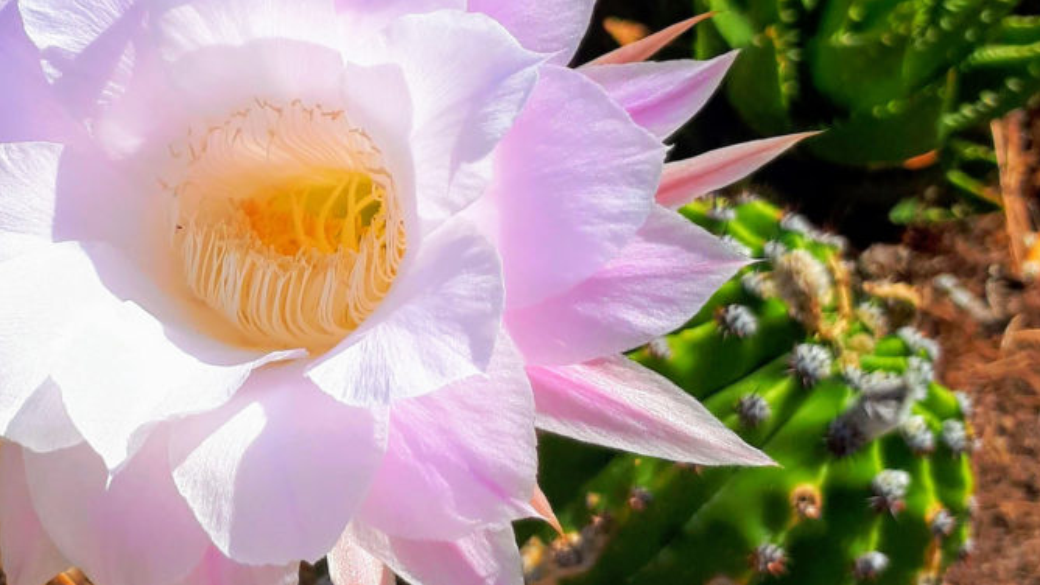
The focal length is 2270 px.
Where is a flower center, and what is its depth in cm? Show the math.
Pixel: (290, 223)
Opposite edges: (248, 109), (327, 347)
Apparent span = √((327 - 248)² + (347 - 109)²) = 251 px
Actual span ≈ 3.9 cm
Depth = focal length × actual span / apparent span = 2270 × 3.9 / 251 = 35.3 cm
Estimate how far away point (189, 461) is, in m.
0.30
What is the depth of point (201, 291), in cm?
35.0
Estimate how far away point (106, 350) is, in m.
0.31
